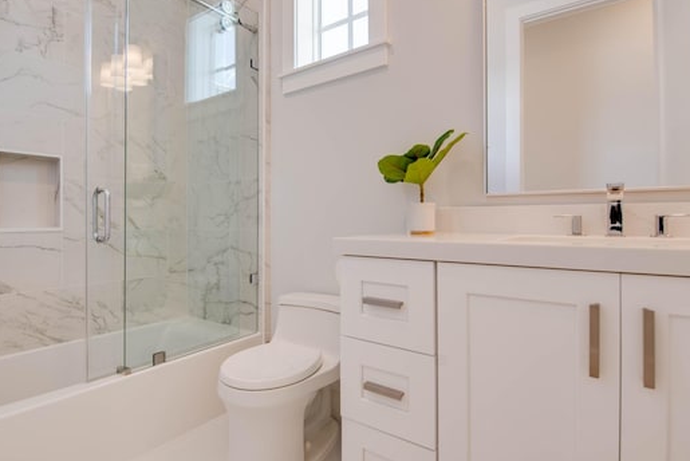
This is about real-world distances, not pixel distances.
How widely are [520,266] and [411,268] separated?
27 cm

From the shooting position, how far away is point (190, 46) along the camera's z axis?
2.06 metres

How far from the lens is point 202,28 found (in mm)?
2076

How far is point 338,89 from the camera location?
180cm

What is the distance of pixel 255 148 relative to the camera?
7.00 feet

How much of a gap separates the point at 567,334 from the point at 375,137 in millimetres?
1089

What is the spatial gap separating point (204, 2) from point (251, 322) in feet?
5.96

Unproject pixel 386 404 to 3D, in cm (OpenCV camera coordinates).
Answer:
(11, 49, 114)

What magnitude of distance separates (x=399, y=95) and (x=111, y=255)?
5.82 ft

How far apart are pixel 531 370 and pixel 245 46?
6.83ft

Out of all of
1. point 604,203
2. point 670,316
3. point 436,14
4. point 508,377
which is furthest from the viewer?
point 436,14

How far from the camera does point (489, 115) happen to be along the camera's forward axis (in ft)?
4.73

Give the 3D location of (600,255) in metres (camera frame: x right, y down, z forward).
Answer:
(0.53, 0.05, 0.85)

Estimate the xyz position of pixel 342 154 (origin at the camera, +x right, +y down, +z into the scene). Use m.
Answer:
(-0.02, -0.36, 1.80)

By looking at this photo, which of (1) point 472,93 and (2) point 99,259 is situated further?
(2) point 99,259

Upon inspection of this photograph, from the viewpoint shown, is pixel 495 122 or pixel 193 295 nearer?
pixel 495 122

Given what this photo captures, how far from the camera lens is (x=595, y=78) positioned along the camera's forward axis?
1304mm

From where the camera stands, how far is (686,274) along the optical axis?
0.79m

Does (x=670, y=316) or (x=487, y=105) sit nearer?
(x=670, y=316)

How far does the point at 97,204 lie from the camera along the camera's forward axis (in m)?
1.97

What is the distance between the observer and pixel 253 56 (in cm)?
214

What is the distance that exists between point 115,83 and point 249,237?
1061 mm

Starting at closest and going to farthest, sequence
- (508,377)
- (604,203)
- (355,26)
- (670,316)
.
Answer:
(670,316), (508,377), (604,203), (355,26)
